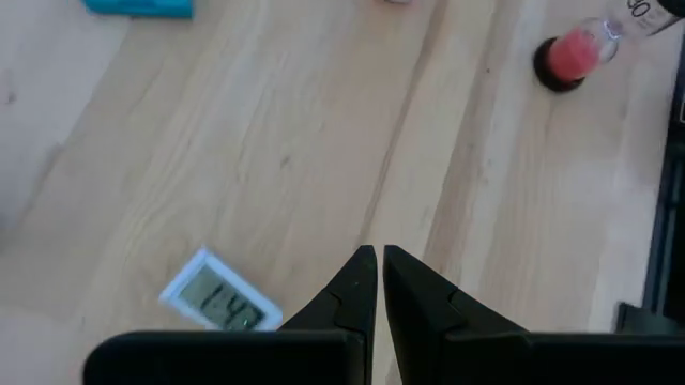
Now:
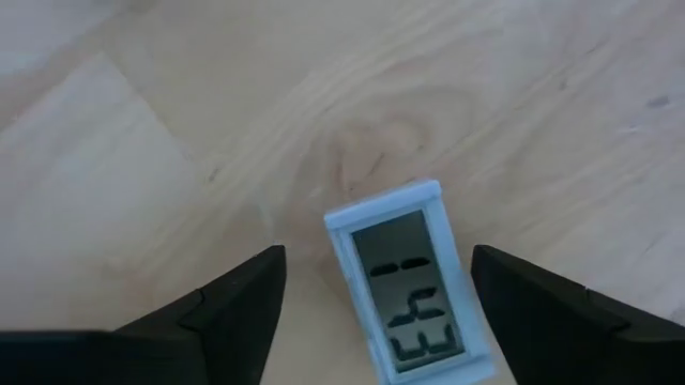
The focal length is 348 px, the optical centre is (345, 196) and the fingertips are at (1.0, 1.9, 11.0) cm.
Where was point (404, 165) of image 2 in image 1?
[181, 257]
